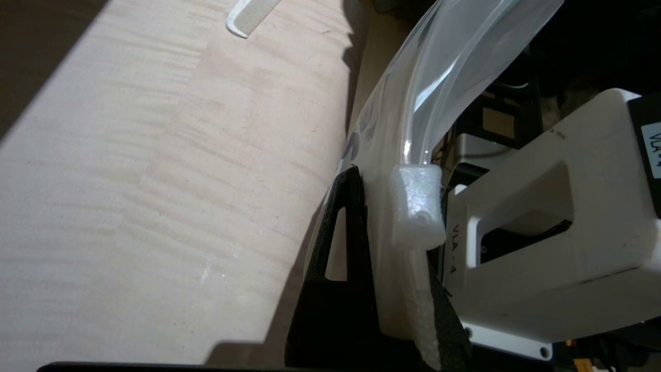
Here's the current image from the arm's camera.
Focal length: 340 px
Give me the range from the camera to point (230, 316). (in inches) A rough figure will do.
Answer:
8
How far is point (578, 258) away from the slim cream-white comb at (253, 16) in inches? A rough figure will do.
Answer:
13
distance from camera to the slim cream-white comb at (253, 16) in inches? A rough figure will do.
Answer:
12
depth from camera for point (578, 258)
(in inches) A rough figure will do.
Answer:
9
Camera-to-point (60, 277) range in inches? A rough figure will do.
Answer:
7
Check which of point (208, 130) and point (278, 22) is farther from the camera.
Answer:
point (278, 22)
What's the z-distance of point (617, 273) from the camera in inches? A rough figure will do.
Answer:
8
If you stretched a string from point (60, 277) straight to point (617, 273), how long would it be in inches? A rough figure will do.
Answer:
13
